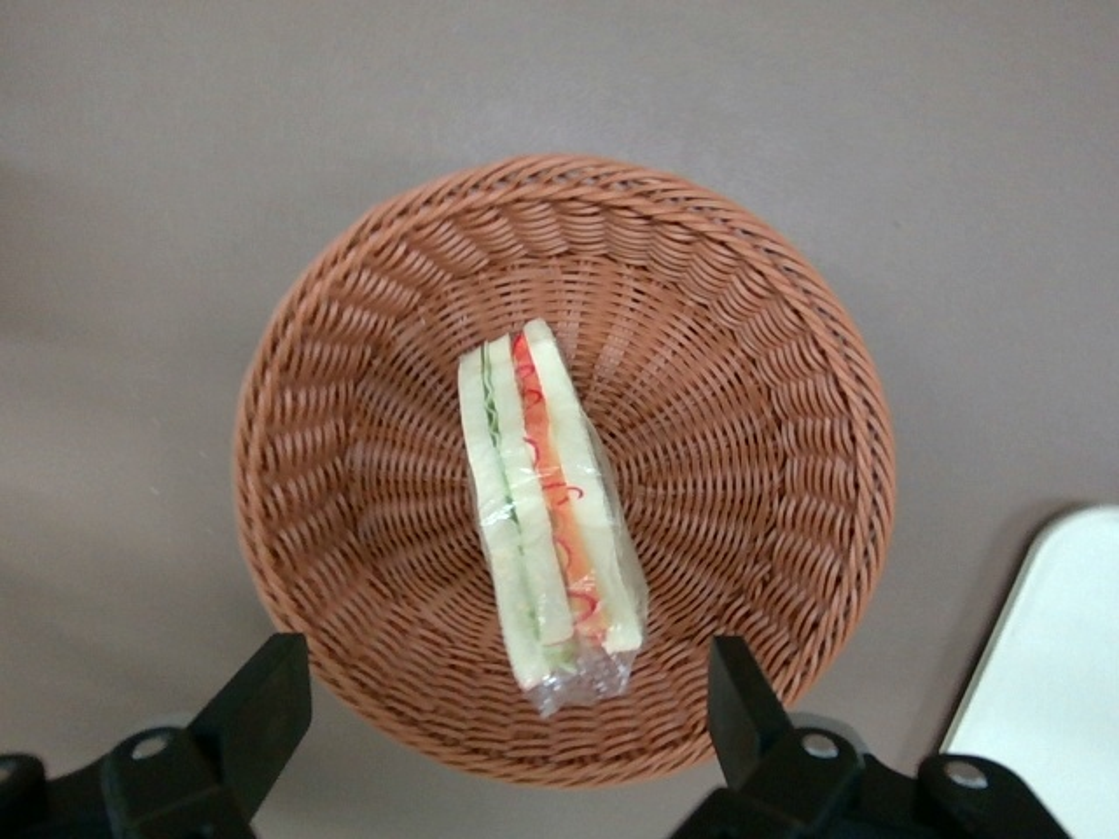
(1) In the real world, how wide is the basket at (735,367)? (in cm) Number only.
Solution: 28.7
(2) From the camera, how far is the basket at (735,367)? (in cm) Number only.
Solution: 32.5
